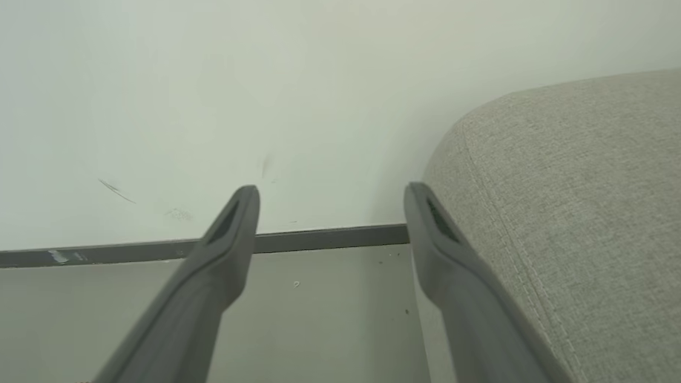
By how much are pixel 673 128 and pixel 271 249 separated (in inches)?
20.96

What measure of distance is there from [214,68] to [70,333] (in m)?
0.49

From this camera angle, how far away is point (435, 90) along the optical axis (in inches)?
17.25

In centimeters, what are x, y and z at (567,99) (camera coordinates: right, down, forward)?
(16.4, -6.7, 27.6)

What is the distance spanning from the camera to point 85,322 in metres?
0.57

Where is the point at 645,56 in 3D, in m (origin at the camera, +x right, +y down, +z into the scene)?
(0.328, -0.146, 0.408)

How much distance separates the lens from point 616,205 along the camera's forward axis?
0.629 feet

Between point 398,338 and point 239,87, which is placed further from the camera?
point 398,338

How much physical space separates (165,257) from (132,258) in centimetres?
6.7

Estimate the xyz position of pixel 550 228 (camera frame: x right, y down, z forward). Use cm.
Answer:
(10.9, 1.9, 20.0)

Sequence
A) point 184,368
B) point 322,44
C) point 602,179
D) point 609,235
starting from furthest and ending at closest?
1. point 322,44
2. point 602,179
3. point 609,235
4. point 184,368

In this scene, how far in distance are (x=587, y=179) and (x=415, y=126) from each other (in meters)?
0.28

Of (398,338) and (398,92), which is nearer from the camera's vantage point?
(398,92)

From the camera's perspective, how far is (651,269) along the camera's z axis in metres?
0.16

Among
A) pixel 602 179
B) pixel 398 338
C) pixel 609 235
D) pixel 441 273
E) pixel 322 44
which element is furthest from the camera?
pixel 398 338

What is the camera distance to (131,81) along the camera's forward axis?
0.43m

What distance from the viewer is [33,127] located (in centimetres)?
47.3

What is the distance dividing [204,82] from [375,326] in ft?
1.30

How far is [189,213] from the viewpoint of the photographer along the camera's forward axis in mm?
583

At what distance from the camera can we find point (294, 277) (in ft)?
1.96

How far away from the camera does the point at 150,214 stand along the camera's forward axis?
584mm

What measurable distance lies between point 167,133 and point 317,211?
9.70 inches

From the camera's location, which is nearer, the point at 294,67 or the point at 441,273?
the point at 441,273
